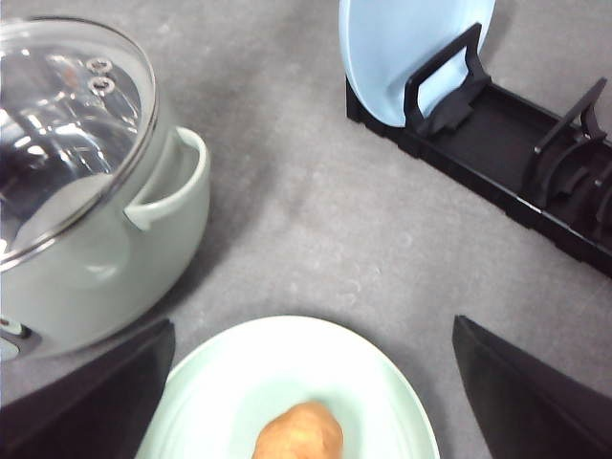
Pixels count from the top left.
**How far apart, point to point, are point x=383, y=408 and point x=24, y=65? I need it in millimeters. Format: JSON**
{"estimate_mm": 382}

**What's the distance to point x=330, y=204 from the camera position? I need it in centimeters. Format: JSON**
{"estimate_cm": 40.4}

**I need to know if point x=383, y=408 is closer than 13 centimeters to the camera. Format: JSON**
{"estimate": false}

